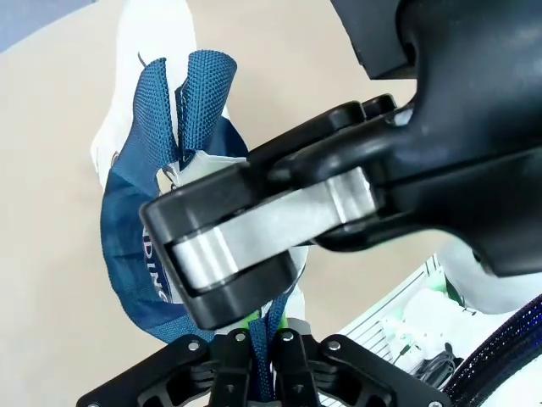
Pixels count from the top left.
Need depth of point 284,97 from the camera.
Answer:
I'd say 41.8 centimetres.
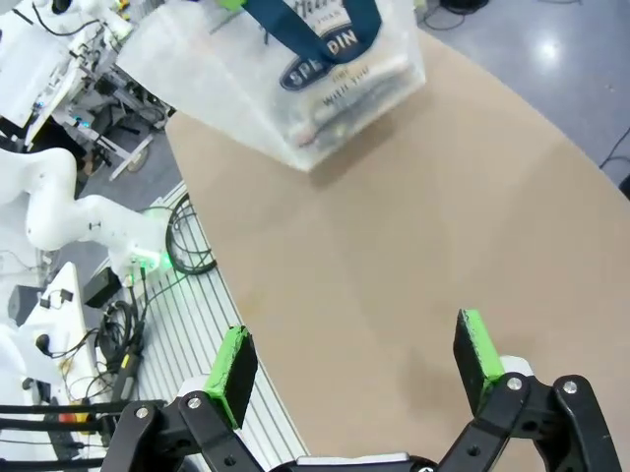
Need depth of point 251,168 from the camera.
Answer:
I'd say 67.2 centimetres.
